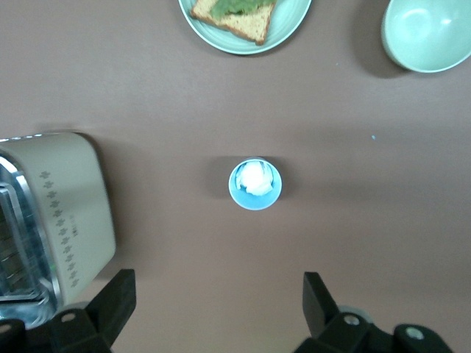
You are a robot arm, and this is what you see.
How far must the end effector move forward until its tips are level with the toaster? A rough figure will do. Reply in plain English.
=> 202mm or so.
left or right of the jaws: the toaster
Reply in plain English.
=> Going by the photo, left.
